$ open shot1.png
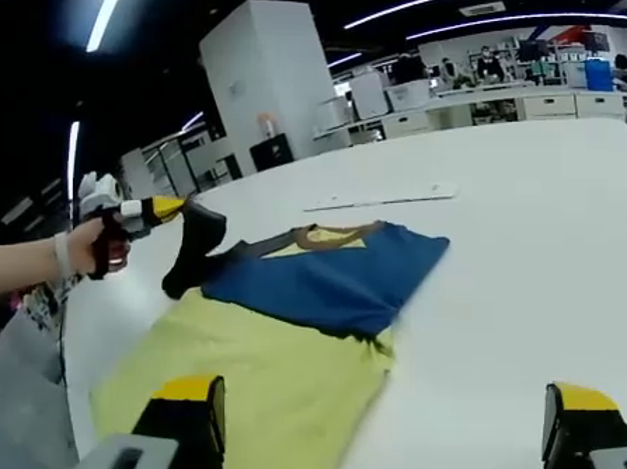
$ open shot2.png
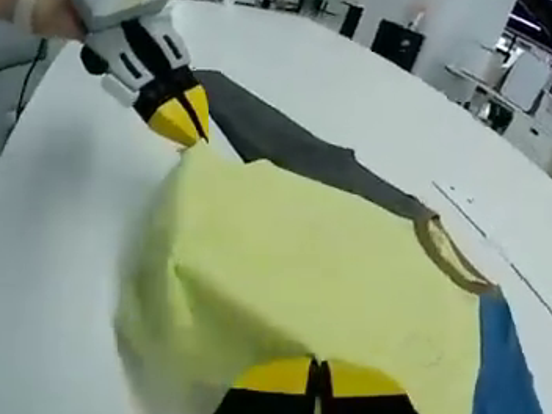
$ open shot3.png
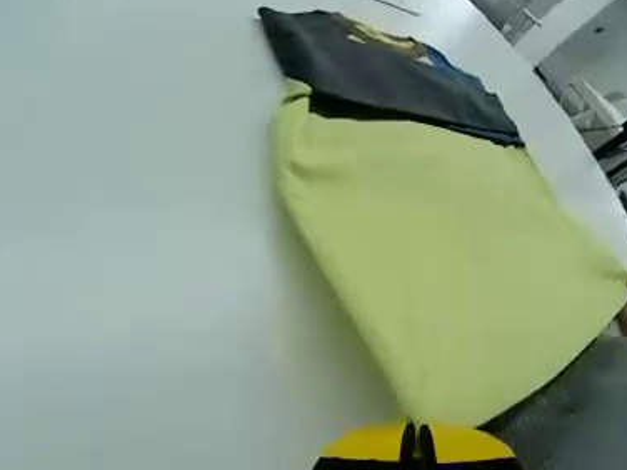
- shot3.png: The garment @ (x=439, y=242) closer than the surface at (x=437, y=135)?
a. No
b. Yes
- b
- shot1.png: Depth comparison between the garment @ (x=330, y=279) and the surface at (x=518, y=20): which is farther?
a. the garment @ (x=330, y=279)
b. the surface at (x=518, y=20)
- b
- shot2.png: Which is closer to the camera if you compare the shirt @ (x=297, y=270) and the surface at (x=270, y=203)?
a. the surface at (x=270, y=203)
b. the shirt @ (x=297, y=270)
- b
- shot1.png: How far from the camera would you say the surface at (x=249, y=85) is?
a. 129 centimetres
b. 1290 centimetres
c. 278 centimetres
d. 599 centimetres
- c
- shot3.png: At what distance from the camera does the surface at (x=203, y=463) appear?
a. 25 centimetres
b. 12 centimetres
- b
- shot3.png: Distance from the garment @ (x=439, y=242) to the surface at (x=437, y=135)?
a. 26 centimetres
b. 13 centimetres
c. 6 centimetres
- b
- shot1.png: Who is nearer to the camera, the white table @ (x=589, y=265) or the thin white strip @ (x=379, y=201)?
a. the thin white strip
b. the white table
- b
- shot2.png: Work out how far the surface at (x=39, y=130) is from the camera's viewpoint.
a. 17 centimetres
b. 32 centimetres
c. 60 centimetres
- b
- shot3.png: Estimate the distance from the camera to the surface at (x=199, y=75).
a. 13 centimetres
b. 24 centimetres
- b
